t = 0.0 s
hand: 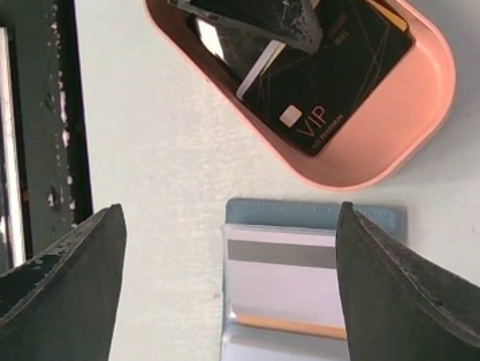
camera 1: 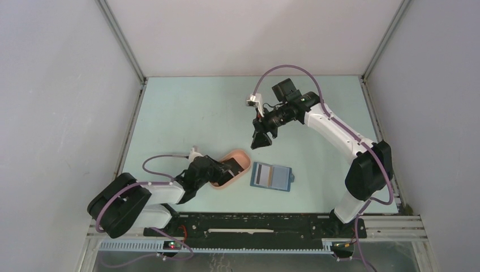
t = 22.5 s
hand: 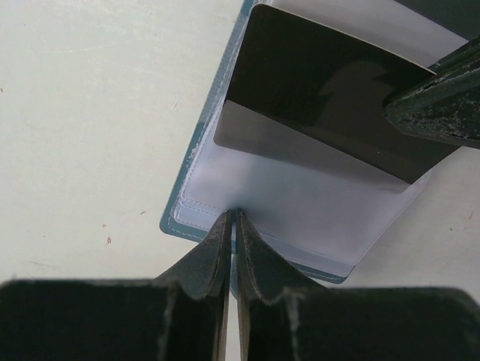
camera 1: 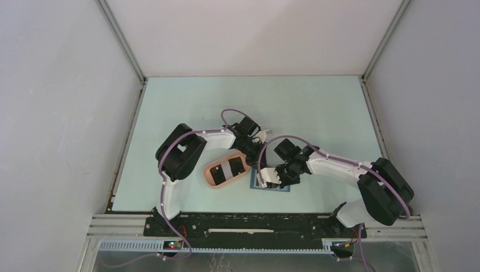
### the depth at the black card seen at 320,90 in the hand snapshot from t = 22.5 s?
~12.0 centimetres

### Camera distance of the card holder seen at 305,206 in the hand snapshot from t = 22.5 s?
~15.4 centimetres

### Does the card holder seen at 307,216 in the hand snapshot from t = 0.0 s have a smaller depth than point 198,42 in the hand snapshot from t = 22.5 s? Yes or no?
no

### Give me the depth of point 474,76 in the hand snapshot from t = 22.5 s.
~8.6 centimetres

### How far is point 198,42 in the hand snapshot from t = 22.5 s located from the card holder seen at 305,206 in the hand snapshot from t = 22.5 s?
~8.6 centimetres

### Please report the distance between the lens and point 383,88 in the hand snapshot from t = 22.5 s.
~11.6 centimetres

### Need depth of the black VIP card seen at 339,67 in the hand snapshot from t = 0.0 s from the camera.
~32.6 centimetres

